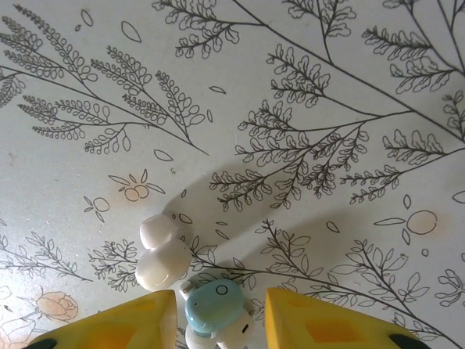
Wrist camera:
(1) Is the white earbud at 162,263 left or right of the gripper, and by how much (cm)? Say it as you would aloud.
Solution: two centimetres left
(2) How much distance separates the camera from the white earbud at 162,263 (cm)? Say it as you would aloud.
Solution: ten centimetres
